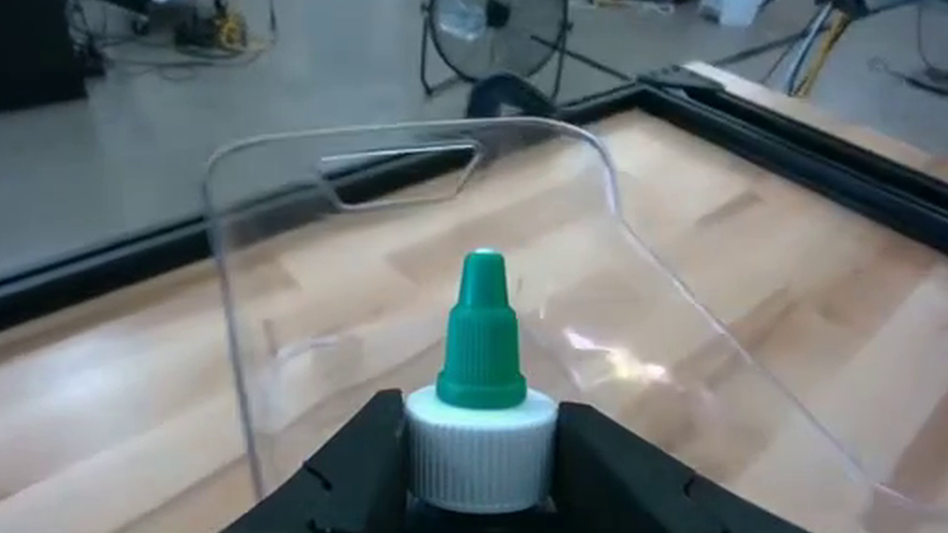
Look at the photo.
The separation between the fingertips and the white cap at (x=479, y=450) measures 17 millimeters.
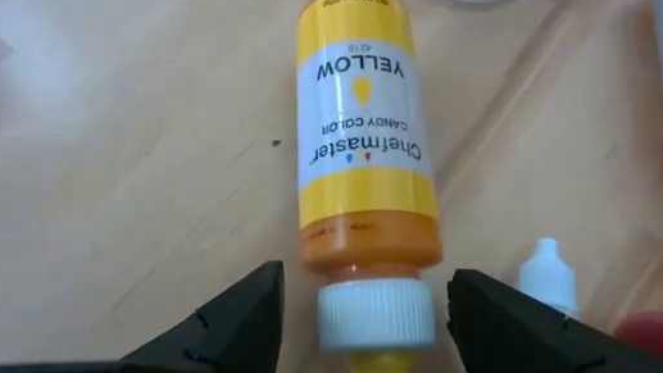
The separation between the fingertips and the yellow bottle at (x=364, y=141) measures 37 millimeters.
